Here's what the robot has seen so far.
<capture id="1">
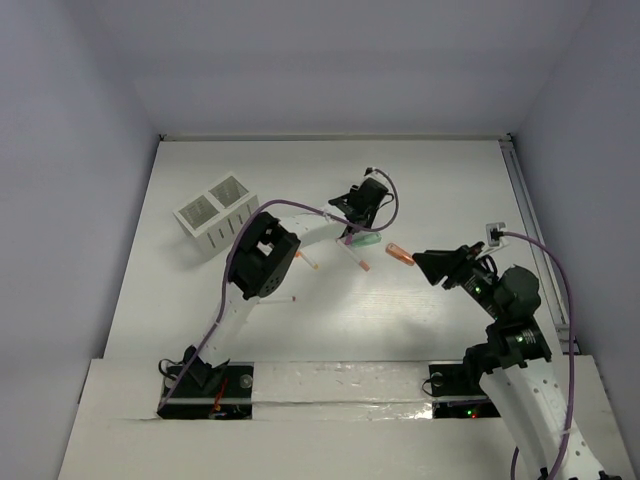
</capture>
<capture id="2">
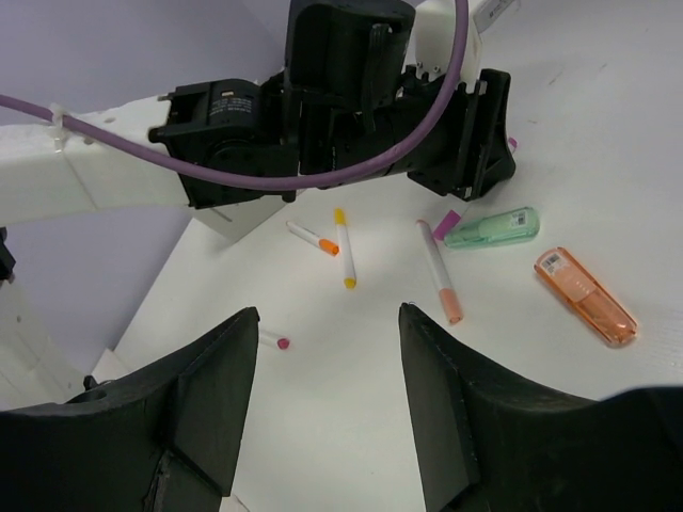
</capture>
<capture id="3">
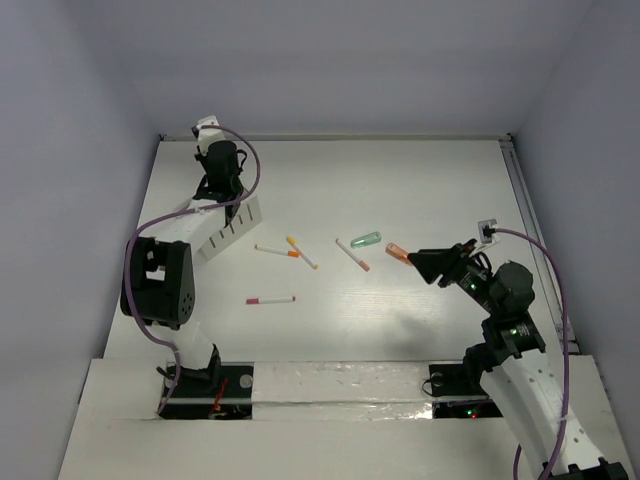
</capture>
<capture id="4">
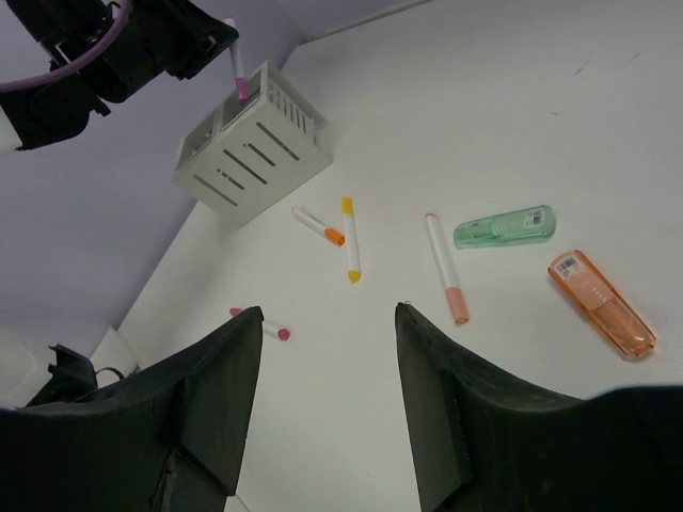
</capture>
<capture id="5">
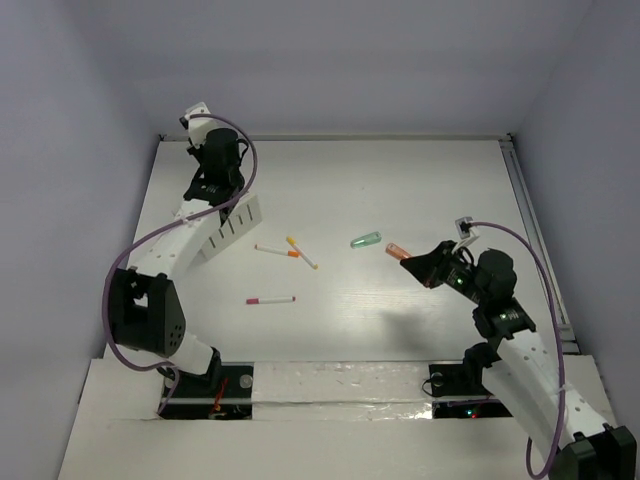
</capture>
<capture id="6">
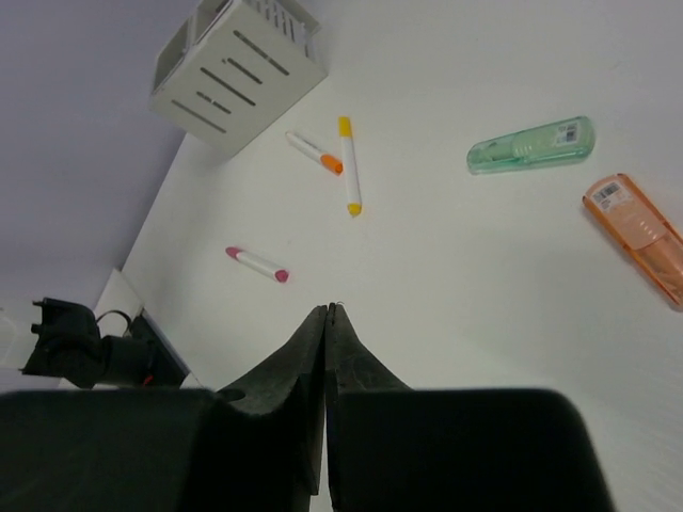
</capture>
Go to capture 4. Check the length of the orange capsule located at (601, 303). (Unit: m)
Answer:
0.085 m
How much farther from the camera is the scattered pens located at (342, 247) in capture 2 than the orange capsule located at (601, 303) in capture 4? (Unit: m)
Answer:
0.216 m
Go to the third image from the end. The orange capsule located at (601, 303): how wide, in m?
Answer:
0.025 m
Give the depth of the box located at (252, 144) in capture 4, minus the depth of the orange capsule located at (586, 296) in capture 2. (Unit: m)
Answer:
0.262 m
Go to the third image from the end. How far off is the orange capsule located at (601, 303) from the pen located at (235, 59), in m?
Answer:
0.502 m
